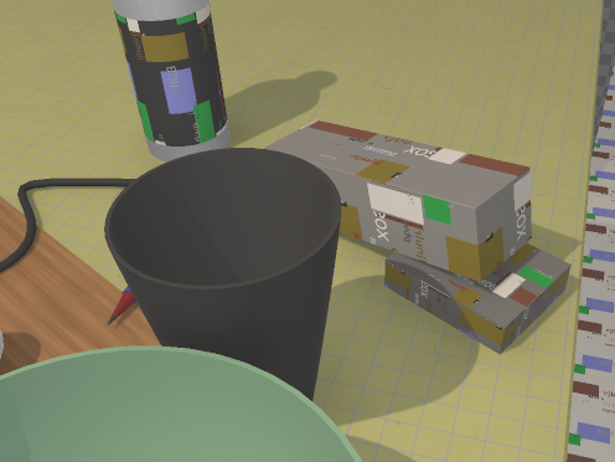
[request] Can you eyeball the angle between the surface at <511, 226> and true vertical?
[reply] 11 deg
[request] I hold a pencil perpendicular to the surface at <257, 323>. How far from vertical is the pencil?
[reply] 82 deg
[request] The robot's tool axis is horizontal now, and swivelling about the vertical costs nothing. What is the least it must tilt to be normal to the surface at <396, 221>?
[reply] 0 deg
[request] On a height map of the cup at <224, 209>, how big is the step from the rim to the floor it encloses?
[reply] 118 mm
